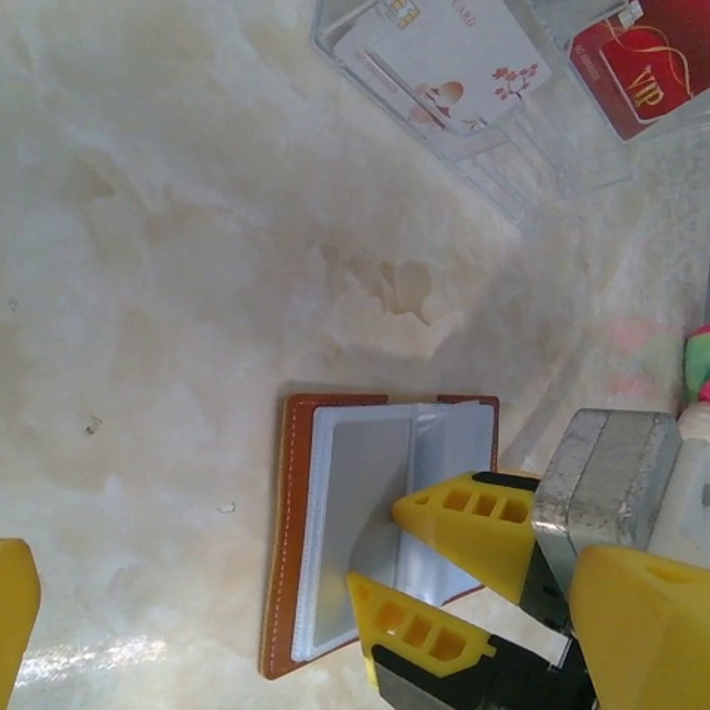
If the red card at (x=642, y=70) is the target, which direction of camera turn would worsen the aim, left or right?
Left.

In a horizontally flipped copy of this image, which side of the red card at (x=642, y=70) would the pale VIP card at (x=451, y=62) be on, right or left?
Right.

